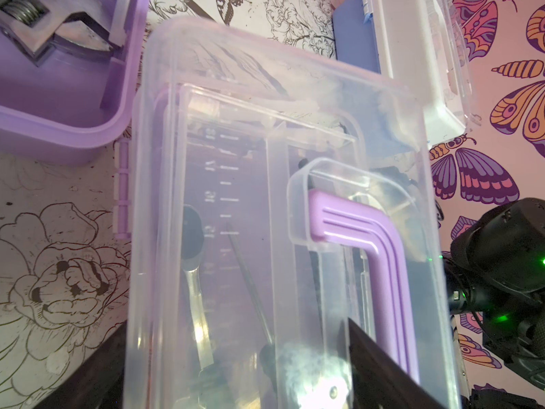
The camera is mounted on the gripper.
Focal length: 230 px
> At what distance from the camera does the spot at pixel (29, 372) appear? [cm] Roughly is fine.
12
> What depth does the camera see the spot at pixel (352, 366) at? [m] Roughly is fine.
0.08
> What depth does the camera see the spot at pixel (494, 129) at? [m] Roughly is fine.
0.59
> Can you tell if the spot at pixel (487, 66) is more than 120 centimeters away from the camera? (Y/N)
N
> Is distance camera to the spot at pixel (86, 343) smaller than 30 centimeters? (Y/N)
Y
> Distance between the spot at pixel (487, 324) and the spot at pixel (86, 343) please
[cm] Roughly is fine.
36
